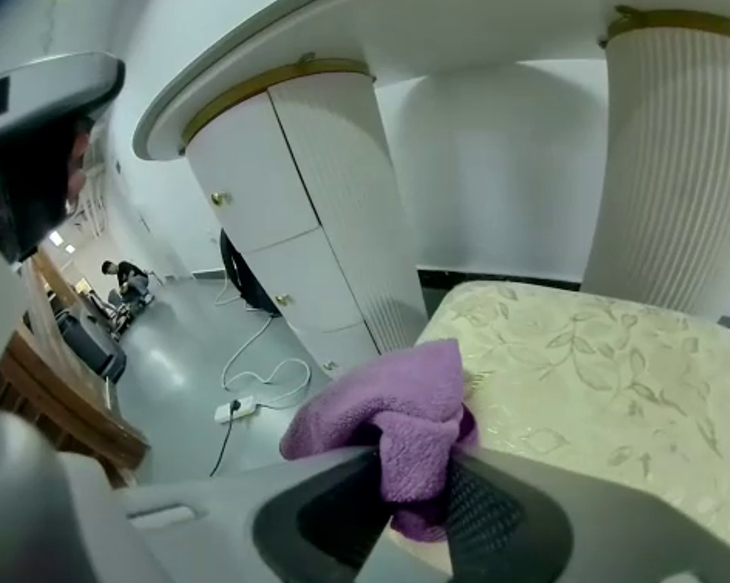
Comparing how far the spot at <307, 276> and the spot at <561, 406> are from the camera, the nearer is the spot at <561, 406>.
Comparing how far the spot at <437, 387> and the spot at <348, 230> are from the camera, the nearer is the spot at <437, 387>.
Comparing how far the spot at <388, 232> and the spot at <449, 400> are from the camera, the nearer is the spot at <449, 400>.
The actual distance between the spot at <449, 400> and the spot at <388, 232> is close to 432 mm.
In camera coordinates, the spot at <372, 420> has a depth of 93 mm.
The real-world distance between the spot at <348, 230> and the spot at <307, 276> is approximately 114 mm.
